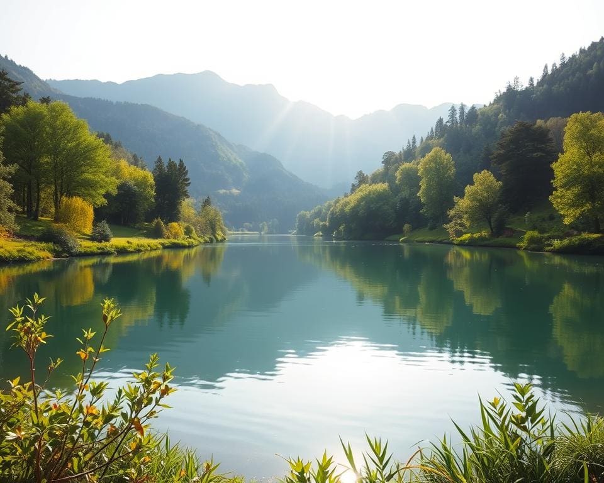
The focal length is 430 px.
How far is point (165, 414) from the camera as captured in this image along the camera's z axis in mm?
8211

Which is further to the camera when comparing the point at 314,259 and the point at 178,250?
the point at 178,250

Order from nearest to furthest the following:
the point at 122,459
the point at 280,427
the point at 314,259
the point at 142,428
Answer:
the point at 142,428 → the point at 122,459 → the point at 280,427 → the point at 314,259

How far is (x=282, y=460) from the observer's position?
634cm

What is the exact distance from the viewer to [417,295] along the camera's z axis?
22.8 meters

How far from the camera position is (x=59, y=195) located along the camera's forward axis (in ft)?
207

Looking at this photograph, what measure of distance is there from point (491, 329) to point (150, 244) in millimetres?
57914

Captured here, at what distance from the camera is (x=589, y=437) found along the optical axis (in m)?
4.36

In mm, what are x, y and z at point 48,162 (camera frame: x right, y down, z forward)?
(-33356, -10375, 56250)

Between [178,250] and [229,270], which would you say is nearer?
[229,270]

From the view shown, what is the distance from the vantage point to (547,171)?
7531 cm

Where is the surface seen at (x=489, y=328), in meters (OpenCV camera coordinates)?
(6.75, 3.13, 15.39)

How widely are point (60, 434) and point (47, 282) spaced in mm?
26559

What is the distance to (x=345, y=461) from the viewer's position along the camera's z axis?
6.41m

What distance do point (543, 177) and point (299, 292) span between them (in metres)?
67.3

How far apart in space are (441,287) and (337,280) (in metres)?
7.11

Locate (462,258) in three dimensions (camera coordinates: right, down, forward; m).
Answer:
(17.25, 1.86, 46.12)

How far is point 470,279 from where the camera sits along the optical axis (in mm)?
28625

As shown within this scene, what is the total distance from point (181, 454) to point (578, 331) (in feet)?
46.3

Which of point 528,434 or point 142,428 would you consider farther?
point 528,434

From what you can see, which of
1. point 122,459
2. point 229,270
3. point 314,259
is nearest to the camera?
point 122,459

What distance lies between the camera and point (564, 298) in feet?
67.7

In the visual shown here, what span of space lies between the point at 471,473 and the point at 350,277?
2687 centimetres
